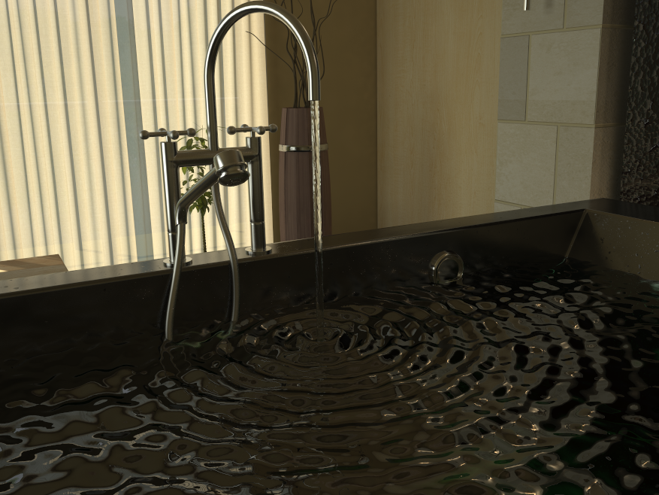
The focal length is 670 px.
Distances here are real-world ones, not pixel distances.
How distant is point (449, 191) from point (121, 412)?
2.68m

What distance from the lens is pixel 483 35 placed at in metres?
3.02

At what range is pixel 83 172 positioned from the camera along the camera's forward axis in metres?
3.16

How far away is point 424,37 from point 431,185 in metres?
0.76

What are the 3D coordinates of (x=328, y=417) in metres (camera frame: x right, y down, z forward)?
(0.00, 0.23, 0.89)

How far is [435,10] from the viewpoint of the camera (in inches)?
130

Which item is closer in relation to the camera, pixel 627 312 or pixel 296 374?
pixel 296 374

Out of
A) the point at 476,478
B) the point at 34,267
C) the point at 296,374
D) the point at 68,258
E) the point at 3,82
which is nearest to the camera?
the point at 476,478

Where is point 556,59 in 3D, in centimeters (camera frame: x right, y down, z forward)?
(77, -64, 226)

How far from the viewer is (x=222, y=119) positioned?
11.3 ft

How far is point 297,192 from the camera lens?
114 inches

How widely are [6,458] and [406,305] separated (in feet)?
2.52

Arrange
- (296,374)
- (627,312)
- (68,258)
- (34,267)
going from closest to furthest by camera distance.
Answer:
(296,374), (627,312), (34,267), (68,258)

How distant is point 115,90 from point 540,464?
9.45ft

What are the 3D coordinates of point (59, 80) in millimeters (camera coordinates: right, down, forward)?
(-1232, -764, 3054)

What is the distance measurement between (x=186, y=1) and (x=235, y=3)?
0.81 ft

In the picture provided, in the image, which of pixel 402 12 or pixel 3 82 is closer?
pixel 3 82

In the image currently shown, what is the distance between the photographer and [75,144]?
3.12 m

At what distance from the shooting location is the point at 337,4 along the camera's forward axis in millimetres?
3647

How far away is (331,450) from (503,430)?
0.22m

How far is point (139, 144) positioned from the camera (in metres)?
3.26

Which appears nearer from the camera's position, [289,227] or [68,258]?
[289,227]

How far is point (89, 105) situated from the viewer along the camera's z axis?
312cm
